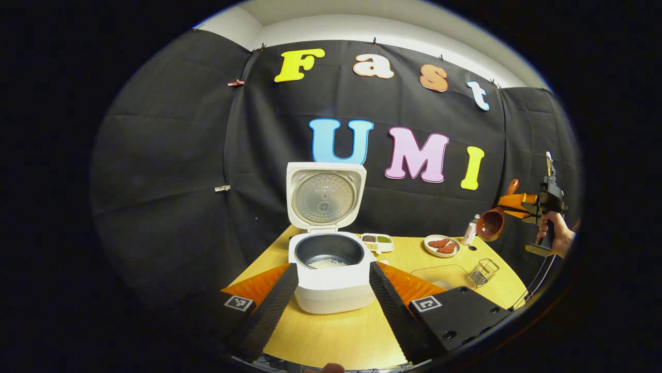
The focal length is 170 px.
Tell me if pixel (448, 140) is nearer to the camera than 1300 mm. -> Yes.
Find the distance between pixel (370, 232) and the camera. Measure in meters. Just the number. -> 0.912
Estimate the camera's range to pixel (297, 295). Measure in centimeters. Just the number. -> 29.5
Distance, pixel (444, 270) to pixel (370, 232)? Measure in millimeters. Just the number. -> 503
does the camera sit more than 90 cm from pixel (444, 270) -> No.
